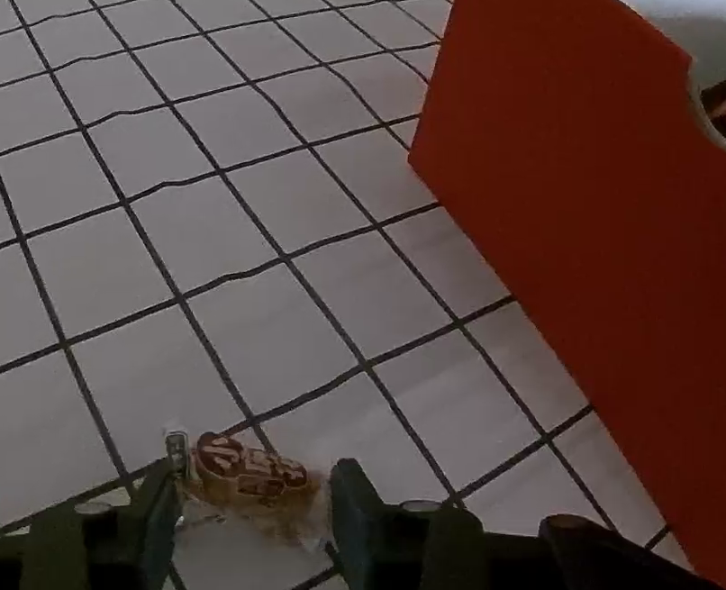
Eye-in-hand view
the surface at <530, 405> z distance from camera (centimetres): 20.6
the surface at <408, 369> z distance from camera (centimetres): 20.5
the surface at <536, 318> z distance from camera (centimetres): 22.7
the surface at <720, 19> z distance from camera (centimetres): 30.3
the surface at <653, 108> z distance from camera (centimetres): 16.2
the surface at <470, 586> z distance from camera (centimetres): 8.0
